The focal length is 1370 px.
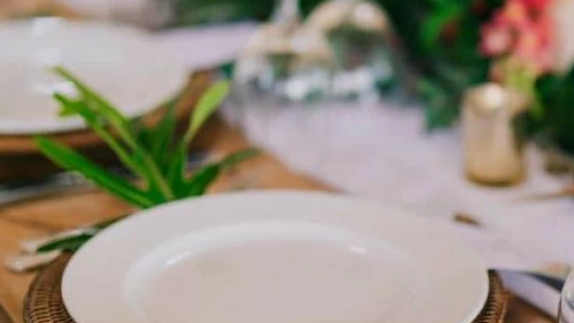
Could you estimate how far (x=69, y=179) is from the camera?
1.29 metres

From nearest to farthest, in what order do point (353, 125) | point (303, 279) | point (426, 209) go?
1. point (303, 279)
2. point (426, 209)
3. point (353, 125)

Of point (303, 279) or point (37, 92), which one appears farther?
point (37, 92)

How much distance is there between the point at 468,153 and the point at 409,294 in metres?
0.34

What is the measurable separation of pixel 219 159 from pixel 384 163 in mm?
162

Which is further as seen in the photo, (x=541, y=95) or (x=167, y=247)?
(x=541, y=95)

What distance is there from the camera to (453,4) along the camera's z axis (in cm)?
143

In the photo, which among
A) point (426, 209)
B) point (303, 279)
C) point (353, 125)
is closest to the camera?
point (303, 279)

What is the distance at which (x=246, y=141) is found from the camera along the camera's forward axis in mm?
1381

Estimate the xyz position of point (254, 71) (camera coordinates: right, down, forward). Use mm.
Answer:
(-33, -92, 1399)

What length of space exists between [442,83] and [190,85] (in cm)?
27

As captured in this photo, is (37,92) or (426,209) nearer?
(426,209)

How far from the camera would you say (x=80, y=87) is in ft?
3.95

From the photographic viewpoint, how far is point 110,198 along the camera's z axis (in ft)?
4.12

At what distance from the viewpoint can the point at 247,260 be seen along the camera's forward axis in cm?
105

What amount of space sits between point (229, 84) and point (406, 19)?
23 centimetres

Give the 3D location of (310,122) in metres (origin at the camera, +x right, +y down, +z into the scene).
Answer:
(0.02, -0.04, 1.42)

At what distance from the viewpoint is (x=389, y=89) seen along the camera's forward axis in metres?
1.51

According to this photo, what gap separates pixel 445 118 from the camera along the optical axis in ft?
4.55

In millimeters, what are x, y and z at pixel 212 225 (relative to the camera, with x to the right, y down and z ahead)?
(-58, 50, 1080)

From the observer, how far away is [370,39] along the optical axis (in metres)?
1.46

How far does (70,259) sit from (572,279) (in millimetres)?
386

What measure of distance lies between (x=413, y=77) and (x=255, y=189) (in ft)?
1.19
